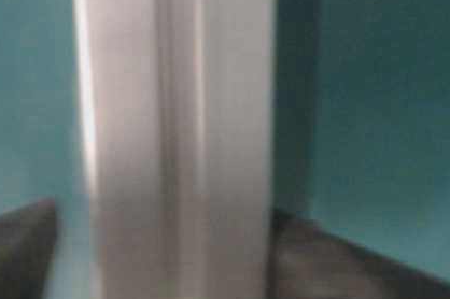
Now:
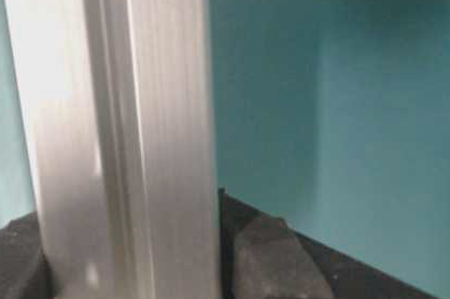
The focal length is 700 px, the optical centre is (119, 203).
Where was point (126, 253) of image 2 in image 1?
moved
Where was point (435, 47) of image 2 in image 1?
out of view
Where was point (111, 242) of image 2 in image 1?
moved
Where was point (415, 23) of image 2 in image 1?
out of view
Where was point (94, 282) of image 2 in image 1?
moved
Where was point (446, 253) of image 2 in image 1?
out of view
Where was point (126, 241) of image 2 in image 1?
moved
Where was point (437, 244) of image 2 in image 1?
out of view
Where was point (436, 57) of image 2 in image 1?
out of view
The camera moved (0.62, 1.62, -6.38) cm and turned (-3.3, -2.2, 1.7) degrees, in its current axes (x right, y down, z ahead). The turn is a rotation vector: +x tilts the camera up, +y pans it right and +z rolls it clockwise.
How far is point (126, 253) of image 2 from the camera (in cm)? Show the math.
In image 1: it moved, so can't triangulate
Depth by eye: about 12.1 cm
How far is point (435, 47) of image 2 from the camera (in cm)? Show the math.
In image 1: out of view, so can't triangulate
Depth by eye: about 21.8 cm
